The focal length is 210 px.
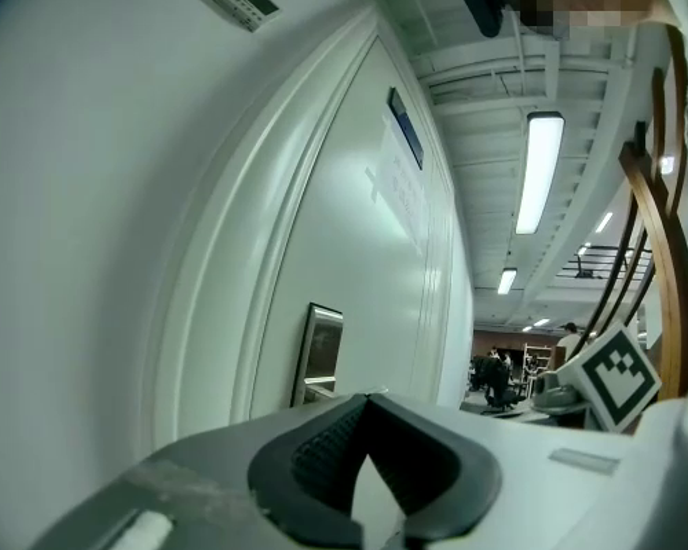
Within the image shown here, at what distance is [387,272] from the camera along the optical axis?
0.469 meters

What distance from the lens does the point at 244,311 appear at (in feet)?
0.626

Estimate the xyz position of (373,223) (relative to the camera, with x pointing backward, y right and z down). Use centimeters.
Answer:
(-41.4, 6.0, -10.6)

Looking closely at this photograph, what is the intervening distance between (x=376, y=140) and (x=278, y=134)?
0.987 feet

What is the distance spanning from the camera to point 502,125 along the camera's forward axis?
932mm

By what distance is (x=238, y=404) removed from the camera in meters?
0.181

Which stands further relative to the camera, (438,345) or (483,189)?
(483,189)

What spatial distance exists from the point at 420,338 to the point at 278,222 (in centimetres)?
64.1

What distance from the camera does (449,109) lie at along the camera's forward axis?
2.918ft

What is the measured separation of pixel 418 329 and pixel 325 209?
547mm

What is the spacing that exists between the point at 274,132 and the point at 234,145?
0.055 m

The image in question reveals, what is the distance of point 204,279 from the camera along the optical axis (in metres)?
0.149

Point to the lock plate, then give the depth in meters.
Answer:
(319, 351), 0.278 meters

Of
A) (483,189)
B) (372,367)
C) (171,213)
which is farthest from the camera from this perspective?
(483,189)

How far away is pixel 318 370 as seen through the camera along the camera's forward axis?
0.272 m

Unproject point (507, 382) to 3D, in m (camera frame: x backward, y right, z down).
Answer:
(-2.247, 2.317, 1.533)

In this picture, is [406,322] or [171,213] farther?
[406,322]

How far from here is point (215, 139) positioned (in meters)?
0.159
